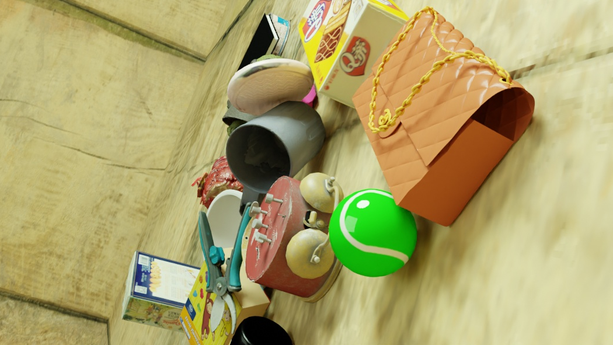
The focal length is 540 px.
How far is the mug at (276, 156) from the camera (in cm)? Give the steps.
Opposite edges: (232, 173), (321, 119)
Real size across the view ≈ 12.5 cm
Size in the image = √((321 − 232)² + (173 − 119)²) = 104 px
Distance from the camera = focal length × real size / size in the image = 540 × 12.5 / 104 = 64.9 cm
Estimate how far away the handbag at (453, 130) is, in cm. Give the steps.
Opposite edges: (504, 69), (396, 204)
Real size across the view ≈ 13.4 cm
Size in the image = √((504 − 396)² + (204 − 69)²) = 173 px
Distance from the camera = focal length × real size / size in the image = 540 × 13.4 / 173 = 41.8 cm
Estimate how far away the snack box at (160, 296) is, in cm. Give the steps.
Opposite edges: (165, 258), (147, 324)
Real size across the view ≈ 10.5 cm
Size in the image = √((165 − 147)² + (324 − 258)²) = 68 px
Distance from the camera = focal length × real size / size in the image = 540 × 10.5 / 68 = 83.4 cm
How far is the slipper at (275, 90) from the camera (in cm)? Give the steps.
Opposite edges: (228, 99), (311, 70)
Real size across the view ≈ 11.5 cm
Size in the image = √((311 − 228)² + (99 − 70)²) = 88 px
Distance from the camera = focal length × real size / size in the image = 540 × 11.5 / 88 = 70.6 cm
